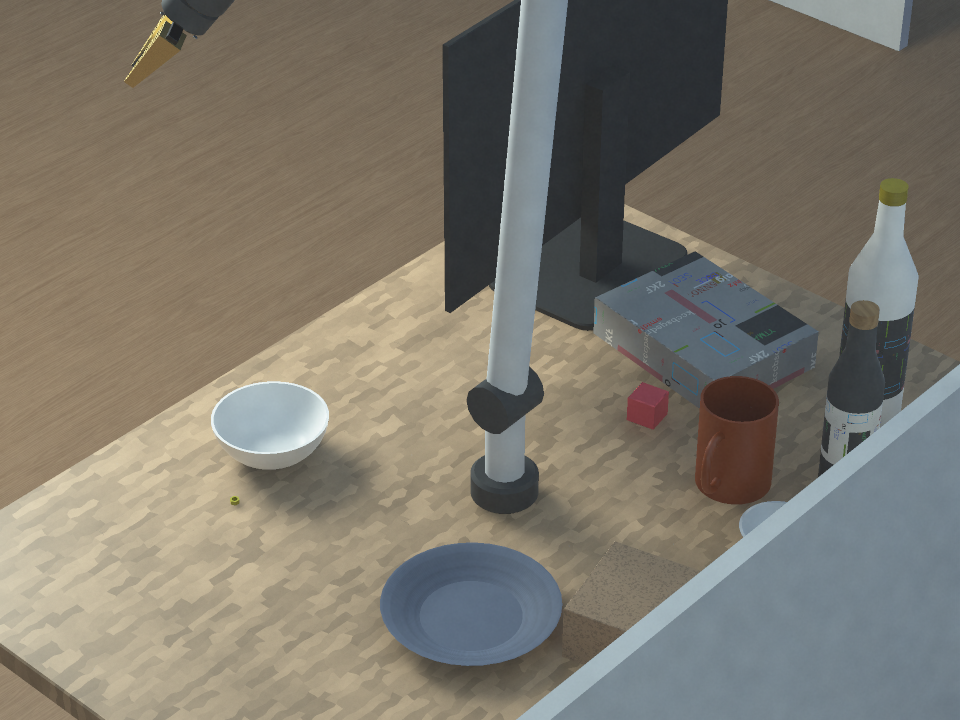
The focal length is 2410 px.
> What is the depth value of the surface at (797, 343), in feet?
9.1 ft
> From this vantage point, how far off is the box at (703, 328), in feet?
9.2 ft
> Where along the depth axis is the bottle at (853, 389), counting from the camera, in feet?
8.4 ft
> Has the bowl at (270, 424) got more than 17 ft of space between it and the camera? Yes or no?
No
